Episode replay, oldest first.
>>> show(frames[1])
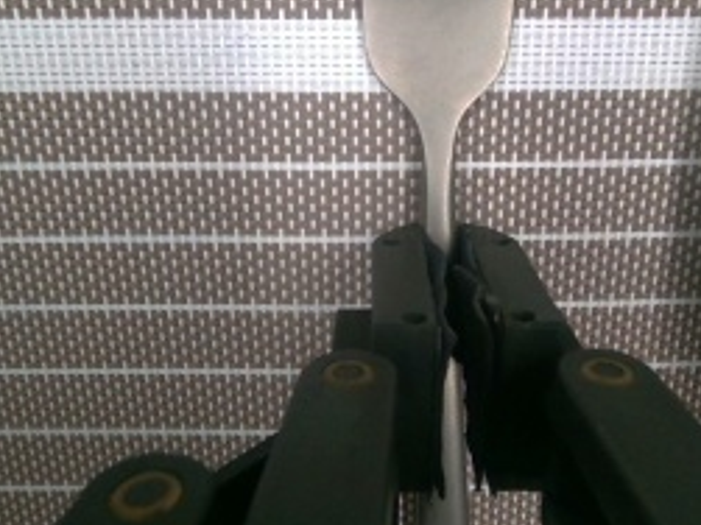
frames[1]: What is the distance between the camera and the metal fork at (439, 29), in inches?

3.6 inches.

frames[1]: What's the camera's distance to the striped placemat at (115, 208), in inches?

4.2 inches.

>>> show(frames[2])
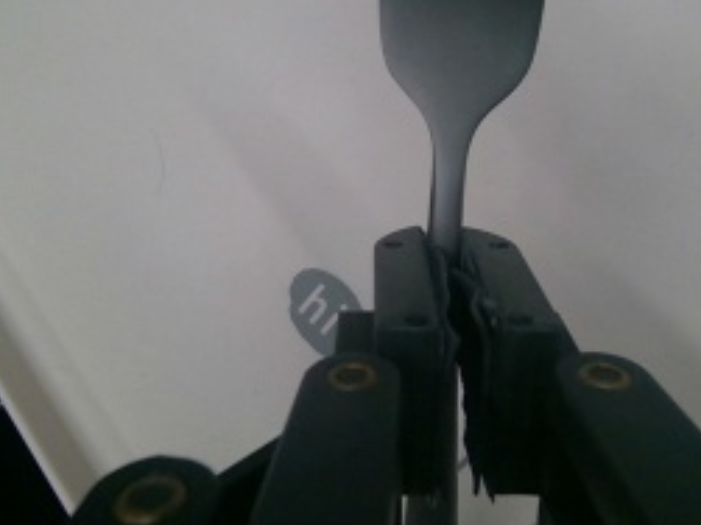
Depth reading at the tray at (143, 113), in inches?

7.7 inches.

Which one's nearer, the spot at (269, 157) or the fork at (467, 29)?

The fork at (467, 29).

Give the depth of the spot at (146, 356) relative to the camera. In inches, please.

7.2 inches.

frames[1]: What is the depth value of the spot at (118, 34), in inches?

3.8 inches.

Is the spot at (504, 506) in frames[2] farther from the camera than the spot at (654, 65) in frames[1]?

Yes.

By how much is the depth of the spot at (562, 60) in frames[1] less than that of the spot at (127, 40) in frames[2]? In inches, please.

4.2 inches.

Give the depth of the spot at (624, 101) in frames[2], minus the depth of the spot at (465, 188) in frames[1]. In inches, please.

2.4 inches.

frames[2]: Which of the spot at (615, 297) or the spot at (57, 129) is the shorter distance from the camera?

The spot at (615, 297).

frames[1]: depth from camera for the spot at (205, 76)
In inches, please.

3.9 inches.

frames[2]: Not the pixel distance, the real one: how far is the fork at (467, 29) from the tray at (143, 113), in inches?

5.5 inches.

